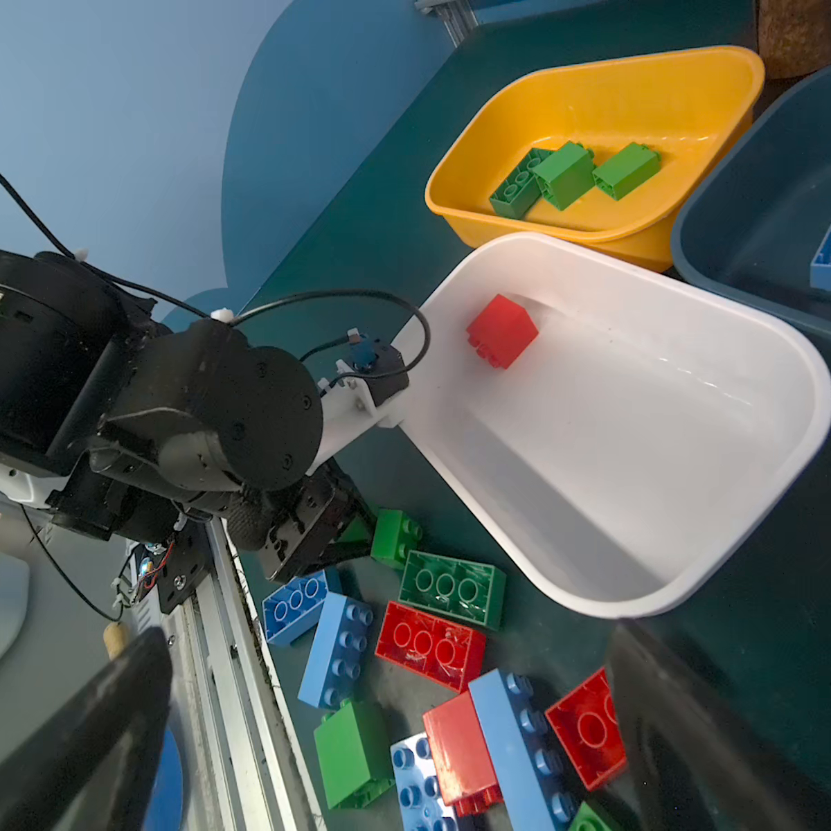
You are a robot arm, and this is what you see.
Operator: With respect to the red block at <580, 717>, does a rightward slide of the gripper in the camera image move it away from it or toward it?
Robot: Toward it.
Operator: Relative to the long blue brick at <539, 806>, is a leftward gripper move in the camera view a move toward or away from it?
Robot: Away from.
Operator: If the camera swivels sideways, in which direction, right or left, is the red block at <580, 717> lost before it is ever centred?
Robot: Left.
